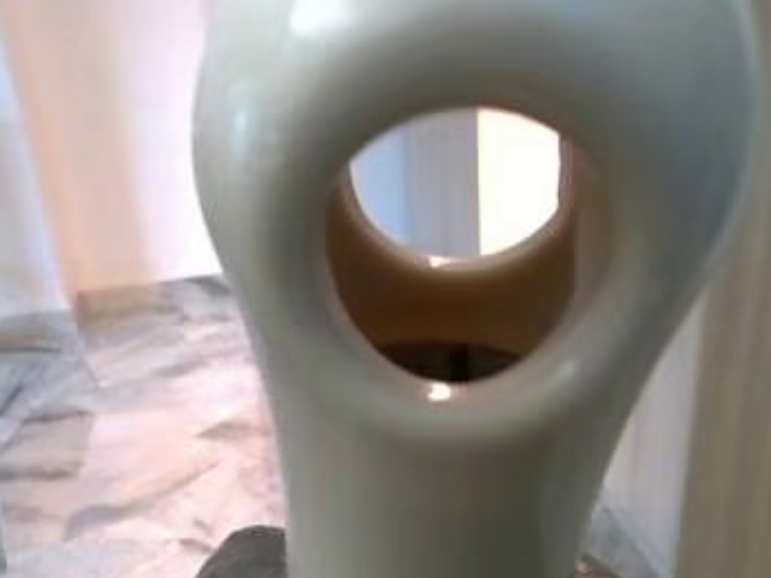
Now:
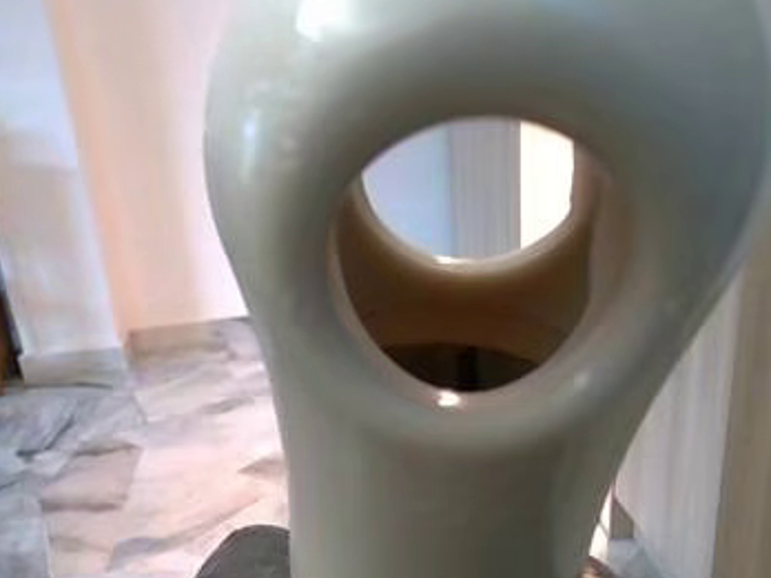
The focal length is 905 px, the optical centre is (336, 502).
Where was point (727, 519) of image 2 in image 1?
[695, 476]
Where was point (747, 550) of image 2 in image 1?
[714, 506]
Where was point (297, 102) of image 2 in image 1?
moved
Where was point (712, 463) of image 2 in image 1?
[680, 420]
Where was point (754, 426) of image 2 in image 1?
[723, 382]
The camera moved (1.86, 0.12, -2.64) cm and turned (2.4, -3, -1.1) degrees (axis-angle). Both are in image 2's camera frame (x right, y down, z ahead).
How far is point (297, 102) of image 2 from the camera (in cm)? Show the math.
Match in image 1: it moved, so can't triangulate
Estimated depth ≈ 6.7 cm
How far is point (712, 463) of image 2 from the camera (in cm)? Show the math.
Match in image 1: (680, 420)
Lens distortion: small
With the camera's turn undone = (680, 420) rotated by (-2.4, 3, 1.1) degrees = (736, 464)
Disparity in x = 736 - 712 = 24 px
Pixels from centre = 736 - 336 = 400 px
Depth = (focal length · move right - pixels from centre · move ahead) / disparity = (905 · 1.86 - 400 · (-2.64)) / 24 = (1683.3 - (-1056)) / 24 = 2739.3 / 24 = 114.1 cm
